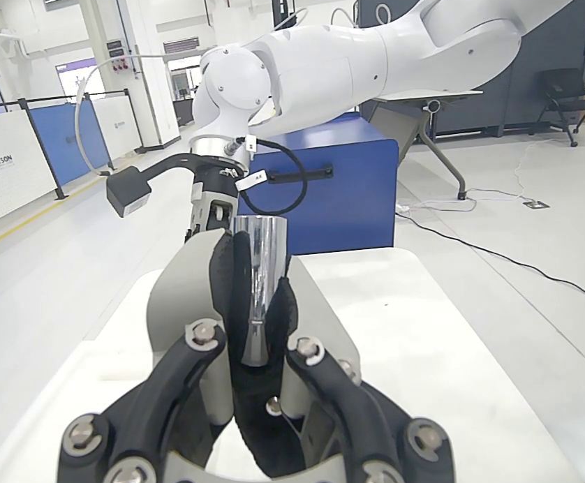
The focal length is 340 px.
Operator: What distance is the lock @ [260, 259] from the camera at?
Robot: 12.2 cm.
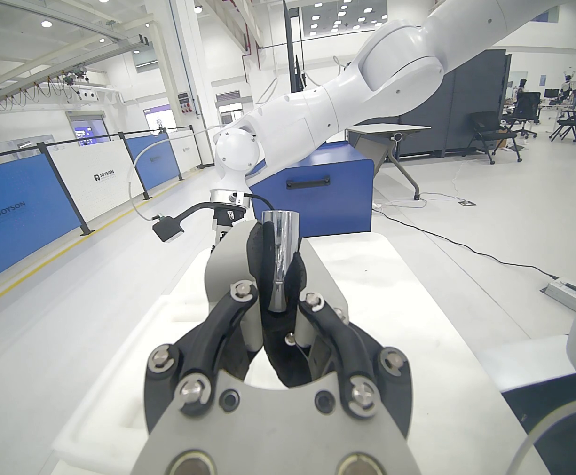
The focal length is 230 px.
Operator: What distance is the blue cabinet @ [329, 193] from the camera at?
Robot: 74.4 cm.
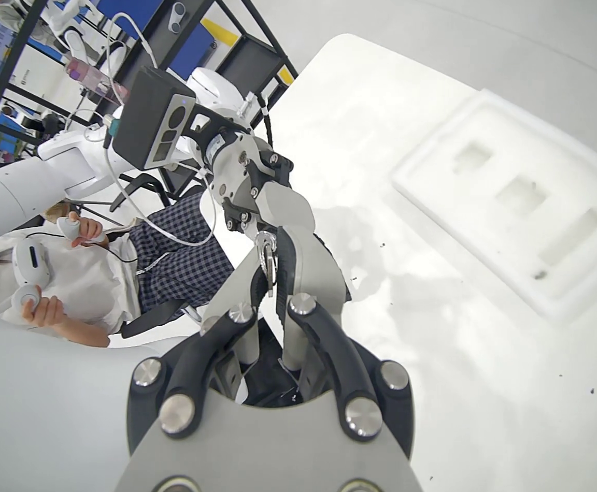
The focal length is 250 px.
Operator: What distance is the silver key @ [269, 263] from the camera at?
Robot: 10.7 cm.
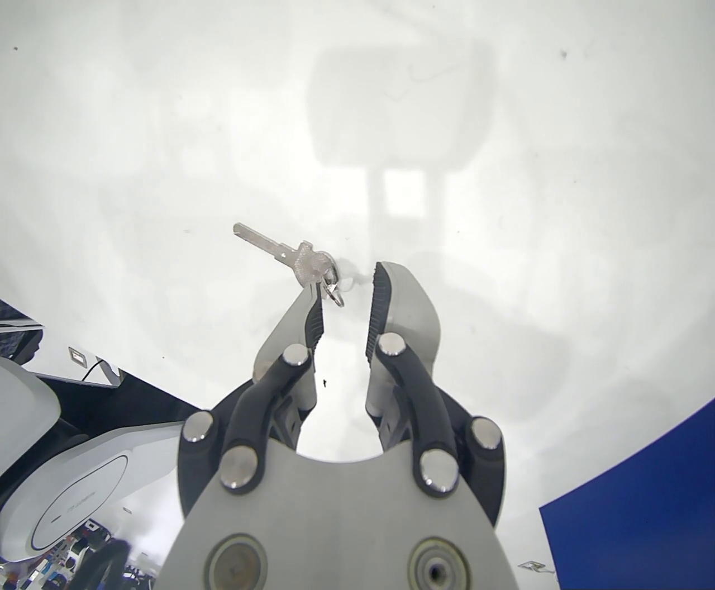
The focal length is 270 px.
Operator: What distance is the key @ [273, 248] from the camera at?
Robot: 15.1 cm.
